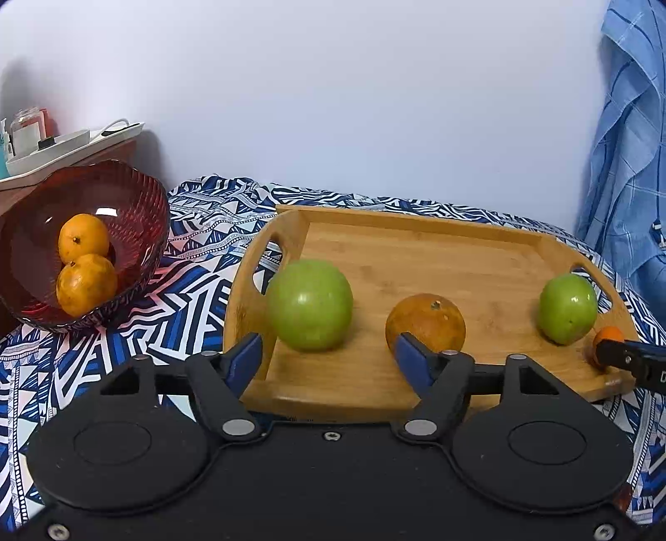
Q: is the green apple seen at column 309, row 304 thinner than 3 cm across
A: no
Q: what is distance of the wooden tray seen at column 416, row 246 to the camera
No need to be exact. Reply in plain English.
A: Close to 33 cm.
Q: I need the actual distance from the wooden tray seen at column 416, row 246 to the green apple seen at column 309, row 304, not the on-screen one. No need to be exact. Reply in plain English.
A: Somewhere around 19 cm.
